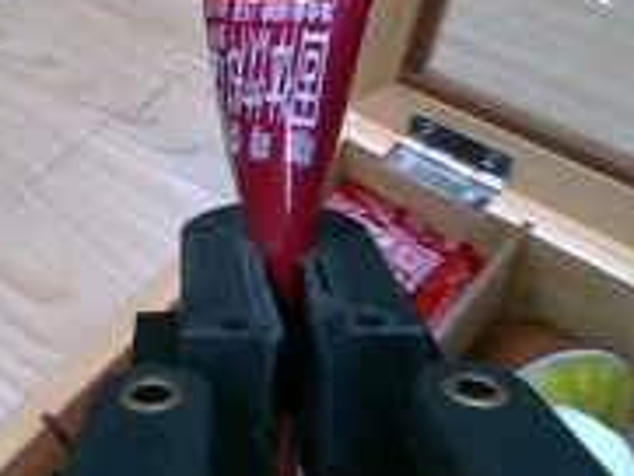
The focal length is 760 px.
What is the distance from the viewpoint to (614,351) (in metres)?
0.25

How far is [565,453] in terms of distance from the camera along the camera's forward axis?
6.6cm

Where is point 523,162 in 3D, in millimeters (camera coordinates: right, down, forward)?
(64, -24, 250)

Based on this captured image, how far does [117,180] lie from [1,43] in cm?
14.5

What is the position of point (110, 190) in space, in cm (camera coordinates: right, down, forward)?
(-10.0, -2.3, 35.7)

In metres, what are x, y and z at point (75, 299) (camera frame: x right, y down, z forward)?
(-0.105, 0.027, 0.320)

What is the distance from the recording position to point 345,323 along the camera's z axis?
0.262 feet

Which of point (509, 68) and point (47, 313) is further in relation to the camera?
point (509, 68)

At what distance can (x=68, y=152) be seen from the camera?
0.37 metres

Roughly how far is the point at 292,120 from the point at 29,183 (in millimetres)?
305

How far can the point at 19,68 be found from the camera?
1.366ft

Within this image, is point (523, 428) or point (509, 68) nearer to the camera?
point (523, 428)

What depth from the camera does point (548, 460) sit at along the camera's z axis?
6.5 cm

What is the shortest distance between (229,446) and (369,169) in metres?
0.20

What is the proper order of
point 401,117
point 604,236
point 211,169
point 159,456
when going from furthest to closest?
1. point 211,169
2. point 401,117
3. point 604,236
4. point 159,456

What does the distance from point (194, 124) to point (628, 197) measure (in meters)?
0.22

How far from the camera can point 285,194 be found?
0.10m

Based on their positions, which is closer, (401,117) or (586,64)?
(401,117)

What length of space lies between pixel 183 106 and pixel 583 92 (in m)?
0.19

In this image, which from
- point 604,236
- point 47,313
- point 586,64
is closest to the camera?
point 604,236

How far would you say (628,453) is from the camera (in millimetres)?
220

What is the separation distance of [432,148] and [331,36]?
180 mm

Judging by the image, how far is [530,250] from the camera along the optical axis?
0.25 meters
